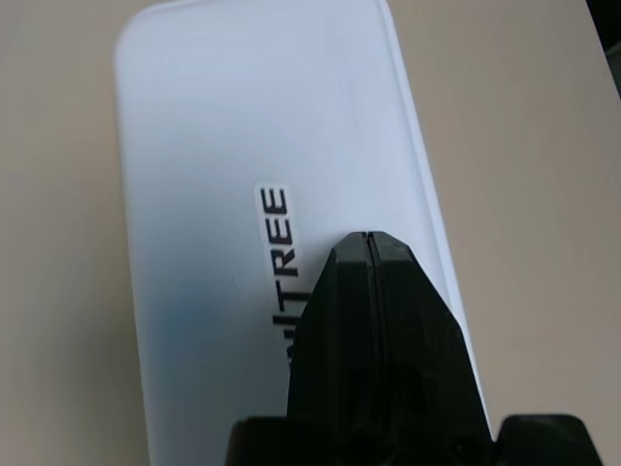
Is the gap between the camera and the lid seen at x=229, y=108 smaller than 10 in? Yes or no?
yes
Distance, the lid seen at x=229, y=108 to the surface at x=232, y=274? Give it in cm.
4.7 cm
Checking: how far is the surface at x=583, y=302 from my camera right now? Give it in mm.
155 mm
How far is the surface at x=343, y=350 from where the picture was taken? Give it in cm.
7.4 cm
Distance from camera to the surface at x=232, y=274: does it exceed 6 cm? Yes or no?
yes
